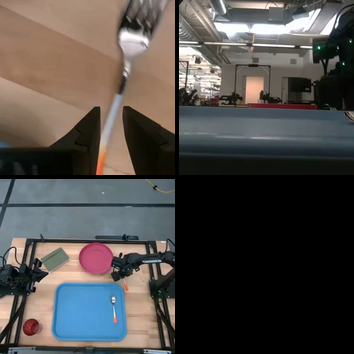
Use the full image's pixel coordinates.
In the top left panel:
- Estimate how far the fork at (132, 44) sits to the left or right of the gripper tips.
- 1.2 cm right.
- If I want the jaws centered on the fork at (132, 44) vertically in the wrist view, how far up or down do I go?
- 4.6 cm up.
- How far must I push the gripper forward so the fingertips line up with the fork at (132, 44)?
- 1.8 cm.
